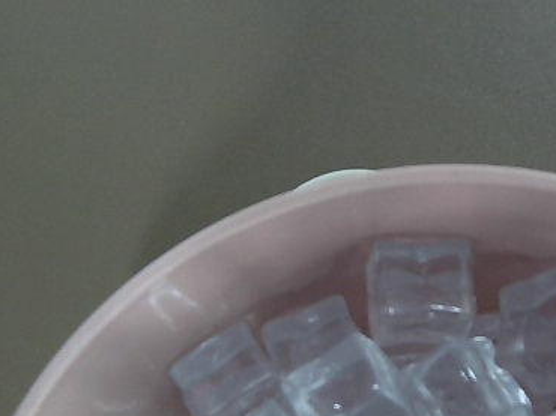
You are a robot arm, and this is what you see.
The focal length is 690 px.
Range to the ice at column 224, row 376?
Roughly 177 mm from the viewpoint.

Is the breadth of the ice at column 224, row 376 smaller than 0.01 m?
No.

